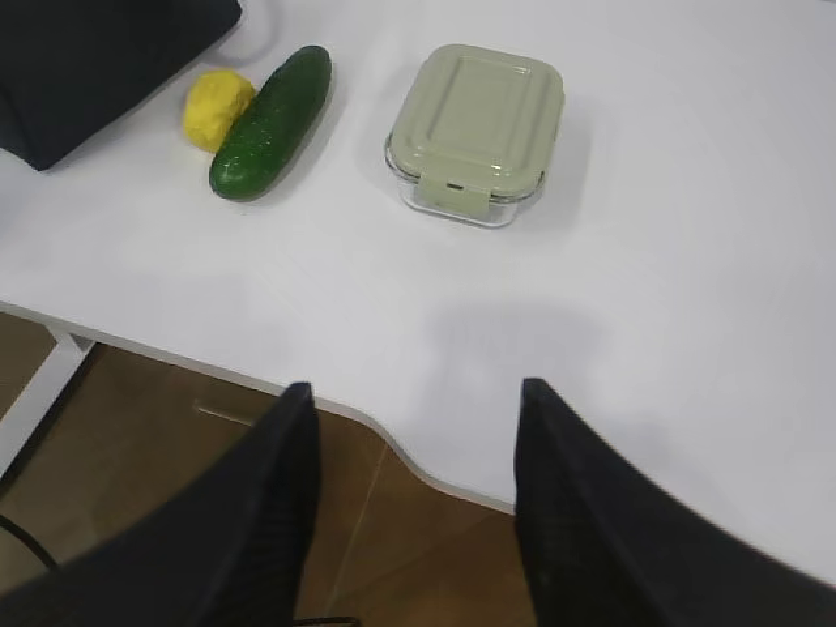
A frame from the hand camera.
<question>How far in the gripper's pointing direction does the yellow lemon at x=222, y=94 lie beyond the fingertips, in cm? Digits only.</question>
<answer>38.5</answer>
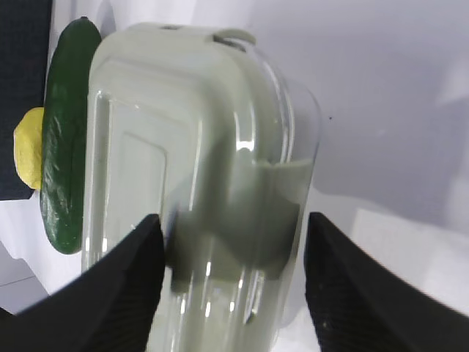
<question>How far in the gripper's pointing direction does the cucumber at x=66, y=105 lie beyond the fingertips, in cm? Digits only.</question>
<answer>14.1</answer>
